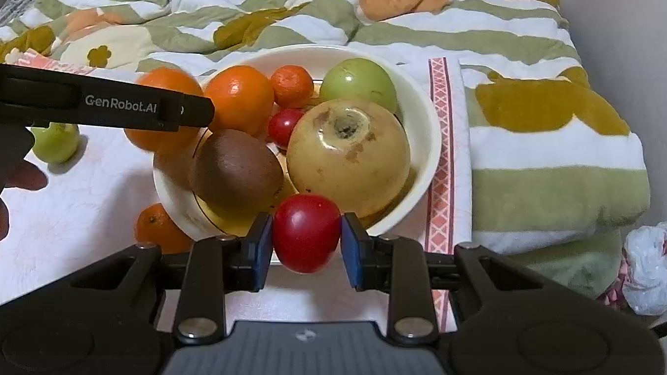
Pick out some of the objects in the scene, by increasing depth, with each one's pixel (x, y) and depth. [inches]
- orange fruit: [153, 224]; 8.6 in
- orange fruit: [176, 80]; 8.8 in
- green apple: [358, 78]; 9.9 in
- white bowl: [417, 115]; 10.1 in
- orange fruit: [242, 96]; 10.4 in
- green apple: [57, 143]; 11.3 in
- orange fruit: [293, 86]; 11.3 in

